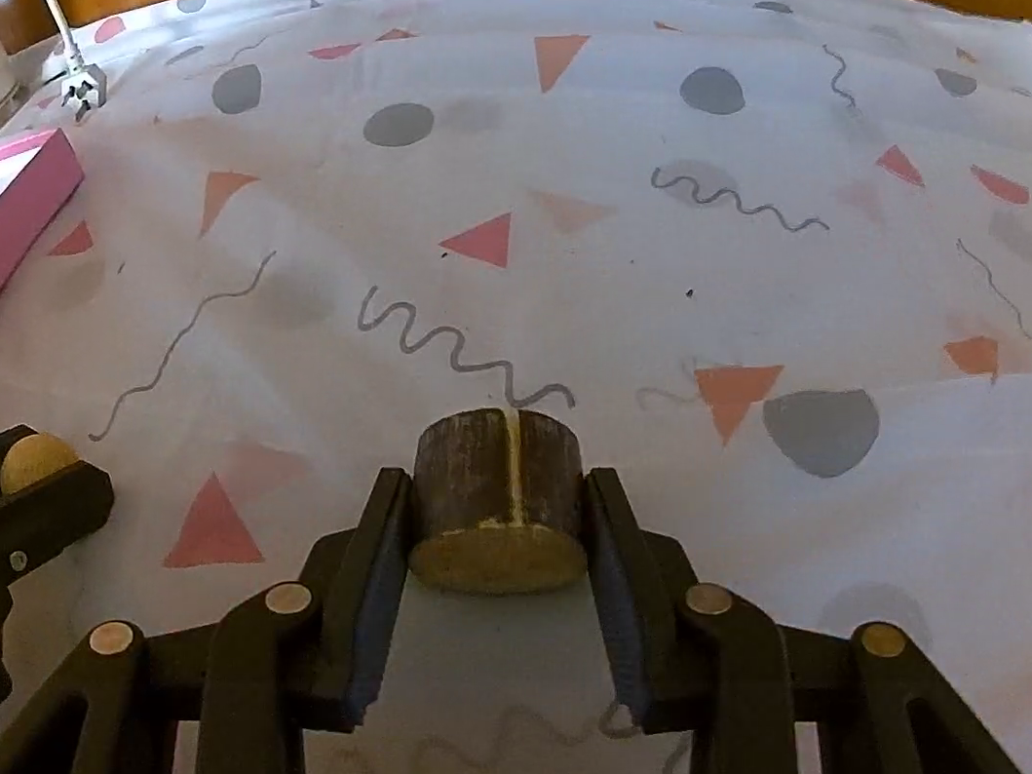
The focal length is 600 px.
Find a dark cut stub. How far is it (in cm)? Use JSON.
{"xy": [495, 478], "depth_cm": 10.0}
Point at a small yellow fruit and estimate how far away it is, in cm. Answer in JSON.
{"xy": [34, 455], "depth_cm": 12.0}
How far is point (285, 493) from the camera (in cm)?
13.4
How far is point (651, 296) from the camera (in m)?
0.171
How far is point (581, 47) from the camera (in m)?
0.244
